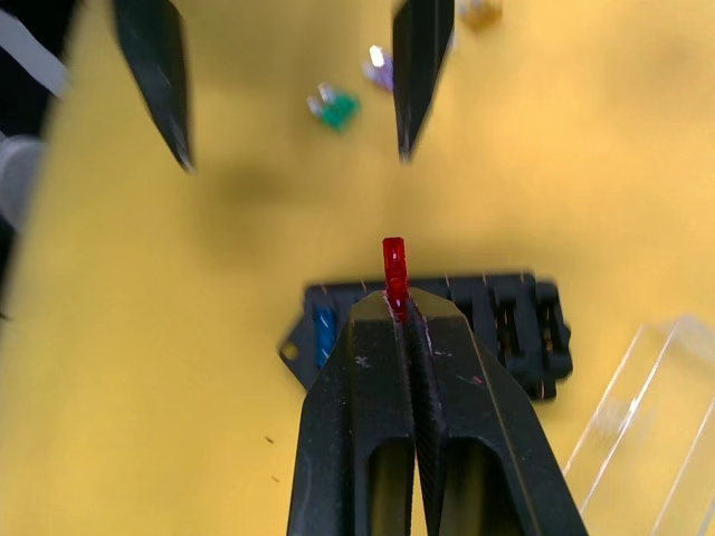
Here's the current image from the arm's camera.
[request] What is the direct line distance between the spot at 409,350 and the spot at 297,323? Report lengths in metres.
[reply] 0.089
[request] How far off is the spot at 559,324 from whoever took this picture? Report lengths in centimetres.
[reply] 14.7
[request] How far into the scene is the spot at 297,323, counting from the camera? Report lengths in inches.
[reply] 6.2
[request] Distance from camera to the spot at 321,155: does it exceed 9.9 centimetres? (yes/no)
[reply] Yes.
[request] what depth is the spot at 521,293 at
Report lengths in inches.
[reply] 6.0
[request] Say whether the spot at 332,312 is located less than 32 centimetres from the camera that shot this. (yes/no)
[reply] Yes.
